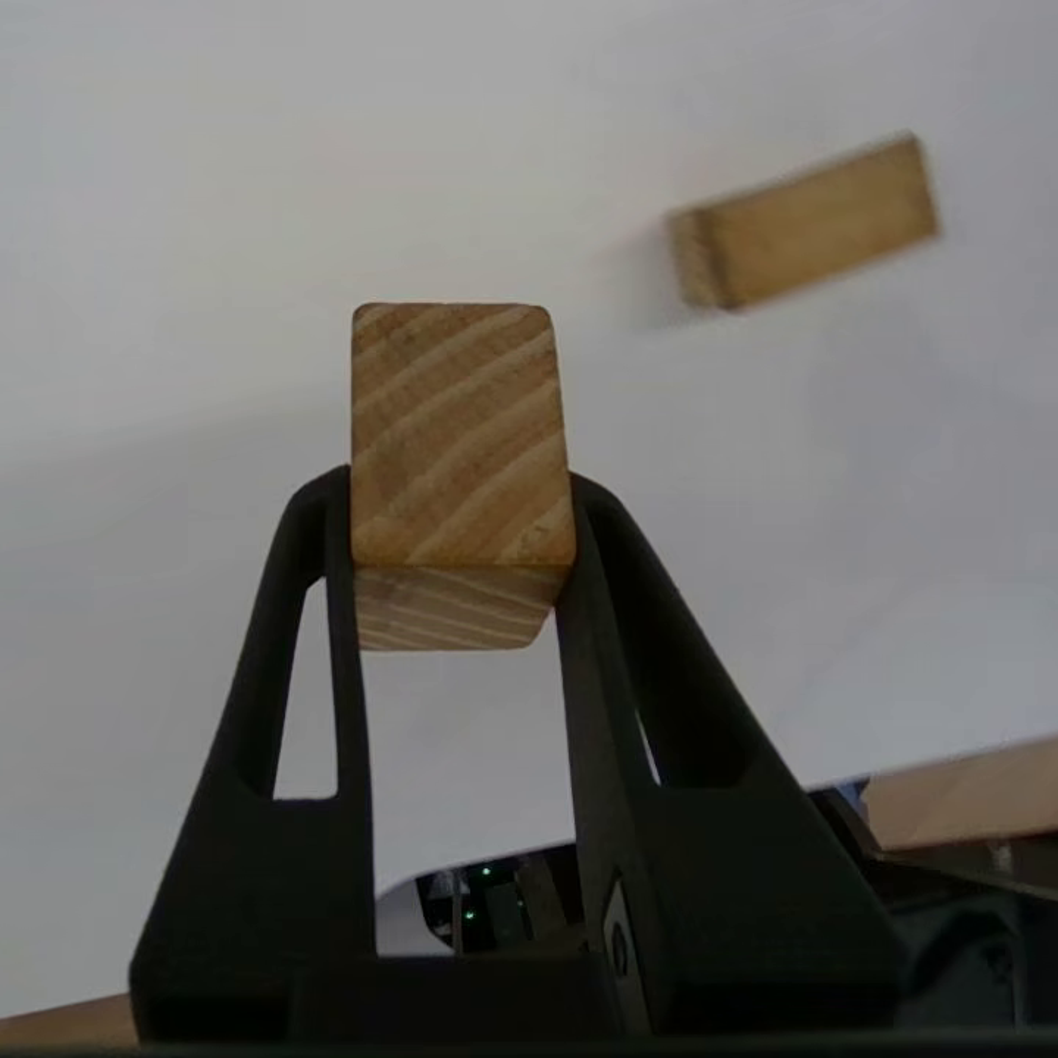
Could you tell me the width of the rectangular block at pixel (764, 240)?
2.9 centimetres
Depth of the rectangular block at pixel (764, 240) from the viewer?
25.7 centimetres
